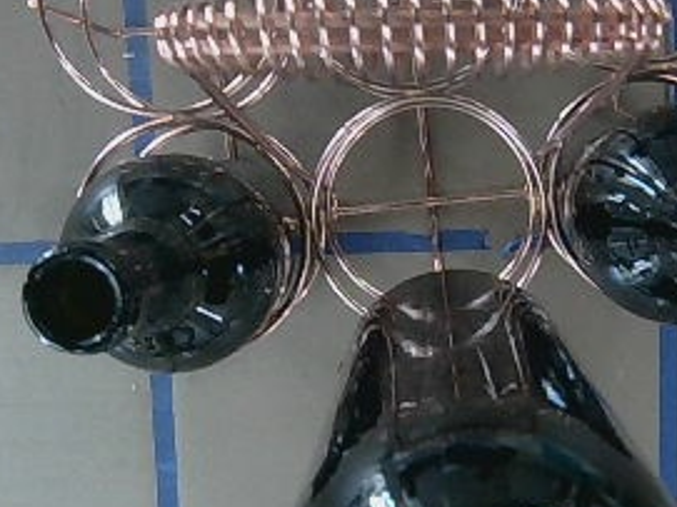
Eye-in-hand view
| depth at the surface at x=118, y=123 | 539mm |
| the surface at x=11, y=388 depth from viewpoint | 555mm |
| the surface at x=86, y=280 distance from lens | 285mm |
